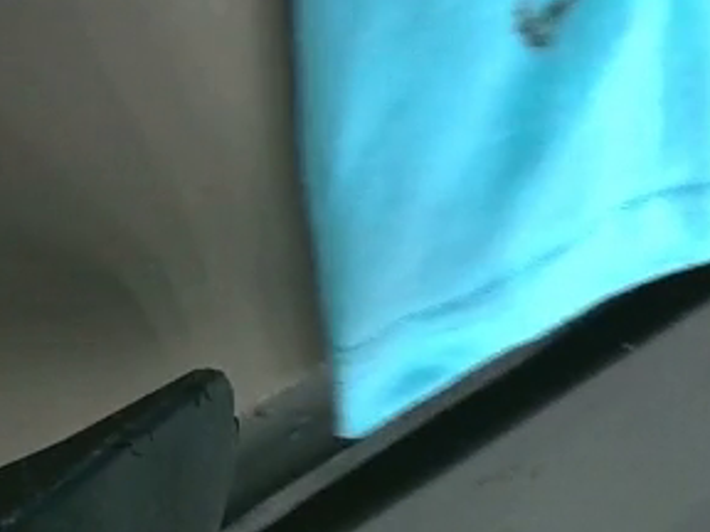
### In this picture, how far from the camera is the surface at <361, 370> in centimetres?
Estimated at 17.0 cm.

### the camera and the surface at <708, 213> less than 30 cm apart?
Yep

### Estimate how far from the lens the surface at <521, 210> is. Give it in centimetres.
It's about 16.9 cm away.

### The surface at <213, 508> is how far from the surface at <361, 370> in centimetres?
It's about 3.8 cm.

